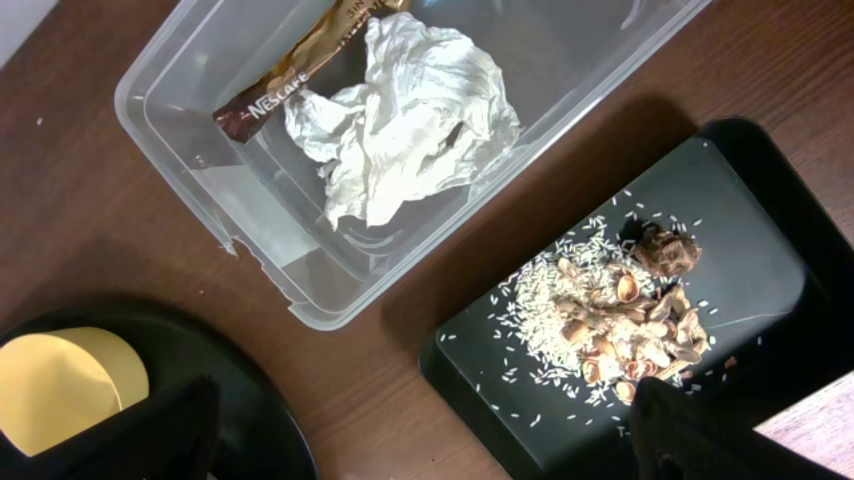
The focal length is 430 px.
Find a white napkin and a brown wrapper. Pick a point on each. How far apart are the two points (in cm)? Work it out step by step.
White napkin: pixel (375, 131), depth ≈ 29.0 cm
Brown wrapper: pixel (242, 118), depth ≈ 29.9 cm
Offset in the image plane ≈ 9.5 cm
Depth offset = 29.9 − 29.0 = 0.9 cm
Total distance = √(offset in the image plane² + depth offset²) = √(9.5² + 0.9²) = 9.5 cm
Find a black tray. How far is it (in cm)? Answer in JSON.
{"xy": [771, 272], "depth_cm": 30.8}
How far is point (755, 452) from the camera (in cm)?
6.2
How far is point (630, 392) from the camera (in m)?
0.333
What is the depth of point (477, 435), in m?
0.345
